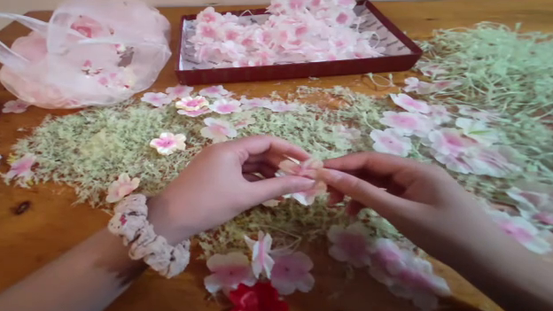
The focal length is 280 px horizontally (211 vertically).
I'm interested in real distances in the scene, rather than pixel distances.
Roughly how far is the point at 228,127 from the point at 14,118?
1.024 feet

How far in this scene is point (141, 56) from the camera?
382mm

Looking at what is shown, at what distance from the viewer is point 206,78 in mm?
365

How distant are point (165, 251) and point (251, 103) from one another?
24.8 cm

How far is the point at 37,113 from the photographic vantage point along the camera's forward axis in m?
0.329

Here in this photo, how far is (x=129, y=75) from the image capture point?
13.81 inches

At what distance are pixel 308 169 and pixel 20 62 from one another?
0.356 metres

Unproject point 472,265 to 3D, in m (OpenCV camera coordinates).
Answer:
(0.106, 0.078, 0.203)

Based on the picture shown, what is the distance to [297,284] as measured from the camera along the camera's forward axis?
0.835ft

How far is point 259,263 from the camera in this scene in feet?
0.751

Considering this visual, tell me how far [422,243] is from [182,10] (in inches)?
24.72

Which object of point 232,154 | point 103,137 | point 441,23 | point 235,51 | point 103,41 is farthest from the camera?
point 441,23

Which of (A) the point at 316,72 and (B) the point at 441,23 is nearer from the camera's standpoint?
(A) the point at 316,72

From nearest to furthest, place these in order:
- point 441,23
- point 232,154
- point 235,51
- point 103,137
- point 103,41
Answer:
point 232,154 < point 103,41 < point 103,137 < point 235,51 < point 441,23

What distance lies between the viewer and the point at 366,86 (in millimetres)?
395

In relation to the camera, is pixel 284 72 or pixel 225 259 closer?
pixel 225 259

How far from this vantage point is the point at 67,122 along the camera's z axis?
31.0 cm

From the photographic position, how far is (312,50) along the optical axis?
38.2cm

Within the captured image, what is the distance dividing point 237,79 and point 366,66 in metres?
0.174

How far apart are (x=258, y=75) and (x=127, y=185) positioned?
251 mm

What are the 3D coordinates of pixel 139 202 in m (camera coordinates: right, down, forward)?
(-0.088, 0.040, 0.174)

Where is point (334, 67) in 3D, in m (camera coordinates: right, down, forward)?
(0.079, -0.159, 0.380)
